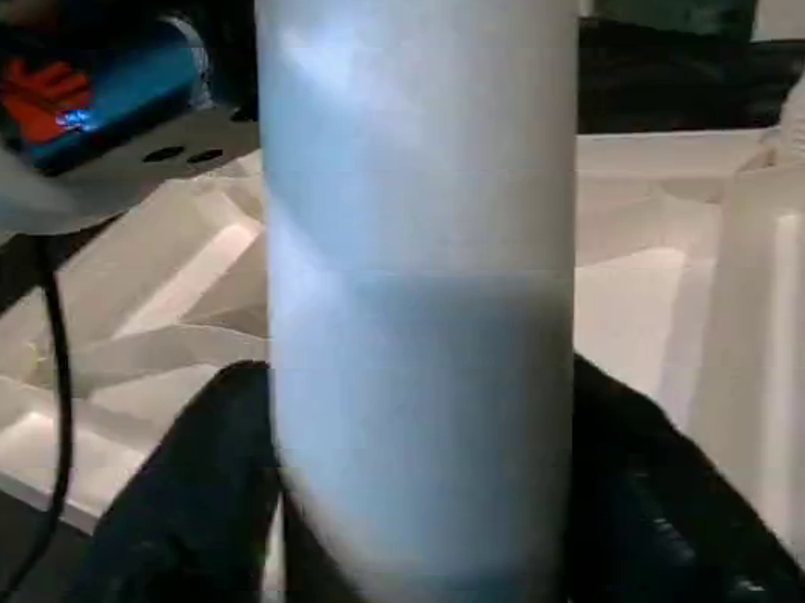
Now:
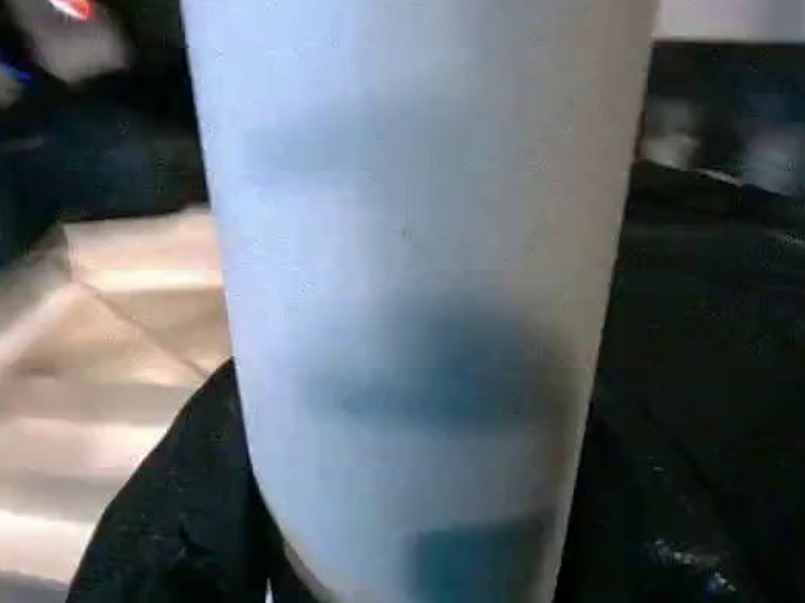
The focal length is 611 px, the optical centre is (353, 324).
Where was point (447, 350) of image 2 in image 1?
moved
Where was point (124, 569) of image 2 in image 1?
on the gripper
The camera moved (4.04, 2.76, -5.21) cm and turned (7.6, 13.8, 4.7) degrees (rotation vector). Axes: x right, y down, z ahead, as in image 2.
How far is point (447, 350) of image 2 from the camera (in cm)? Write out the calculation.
Match in image 1: it moved, so can't triangulate
Depth ≈ 6.1 cm
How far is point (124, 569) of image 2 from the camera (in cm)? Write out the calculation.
Match in image 1: it moves with the camera, so can't triangulate
Depth ≈ 6.3 cm
